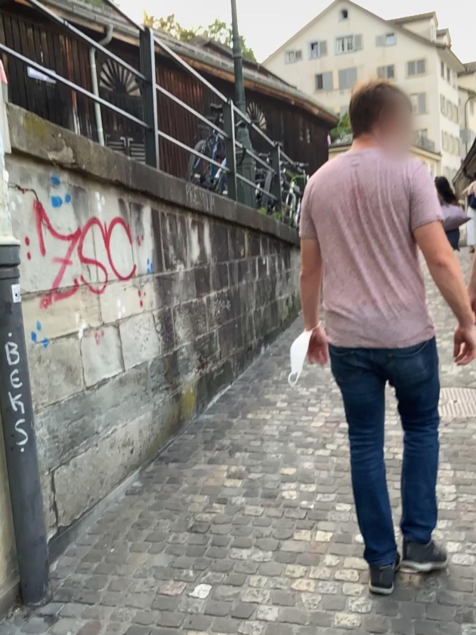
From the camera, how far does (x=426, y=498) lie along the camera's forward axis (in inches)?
101

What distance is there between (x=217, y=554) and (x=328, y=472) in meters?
1.03

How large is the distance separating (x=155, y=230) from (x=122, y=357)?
0.96m

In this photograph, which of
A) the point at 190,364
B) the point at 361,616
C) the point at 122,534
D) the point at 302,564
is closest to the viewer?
the point at 361,616

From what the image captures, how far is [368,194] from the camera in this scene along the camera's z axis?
2429mm

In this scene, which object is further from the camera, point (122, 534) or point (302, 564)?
point (122, 534)

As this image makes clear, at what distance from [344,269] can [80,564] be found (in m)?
1.66

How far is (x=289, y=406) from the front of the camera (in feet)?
16.2

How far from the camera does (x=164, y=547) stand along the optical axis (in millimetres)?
3047

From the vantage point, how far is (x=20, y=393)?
102 inches

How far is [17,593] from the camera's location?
8.87 feet

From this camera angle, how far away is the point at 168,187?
4.43 meters

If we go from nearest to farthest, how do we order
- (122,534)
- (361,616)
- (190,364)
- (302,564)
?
1. (361,616)
2. (302,564)
3. (122,534)
4. (190,364)

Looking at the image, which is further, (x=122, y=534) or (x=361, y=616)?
(x=122, y=534)

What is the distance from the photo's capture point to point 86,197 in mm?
3469

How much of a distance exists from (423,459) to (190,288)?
8.72 feet

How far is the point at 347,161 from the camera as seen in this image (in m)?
2.50

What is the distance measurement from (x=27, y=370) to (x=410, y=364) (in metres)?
1.42

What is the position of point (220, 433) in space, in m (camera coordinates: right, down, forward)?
(-0.11, 0.74, 4.49)

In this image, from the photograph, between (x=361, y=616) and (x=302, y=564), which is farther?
(x=302, y=564)

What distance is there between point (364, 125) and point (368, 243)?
0.44 m

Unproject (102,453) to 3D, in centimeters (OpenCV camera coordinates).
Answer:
(-67, 67, 349)

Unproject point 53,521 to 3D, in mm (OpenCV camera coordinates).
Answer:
(-794, 879, 3026)
